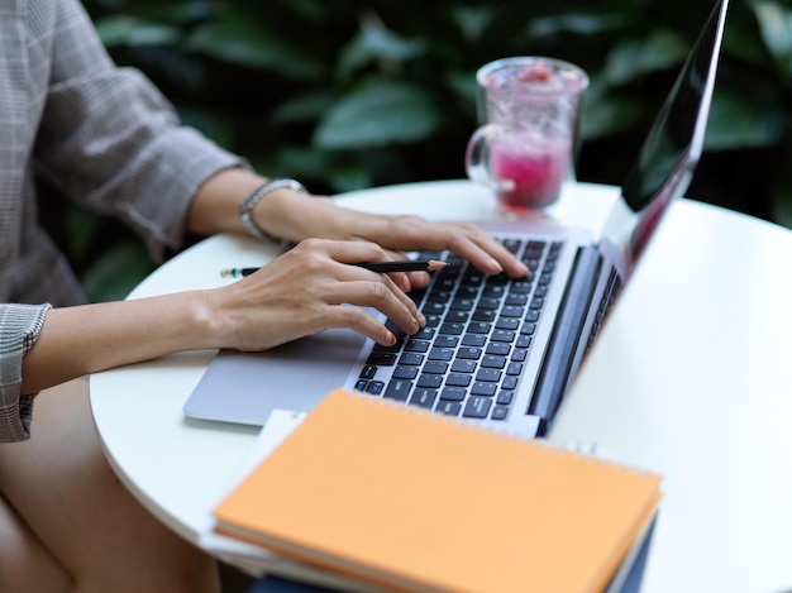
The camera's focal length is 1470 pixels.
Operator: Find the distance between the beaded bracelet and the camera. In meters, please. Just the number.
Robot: 1.270
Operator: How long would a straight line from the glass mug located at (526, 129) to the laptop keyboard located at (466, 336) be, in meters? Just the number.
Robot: 0.287
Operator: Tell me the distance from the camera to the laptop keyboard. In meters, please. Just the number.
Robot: 1.080
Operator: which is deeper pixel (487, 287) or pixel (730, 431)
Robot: pixel (487, 287)
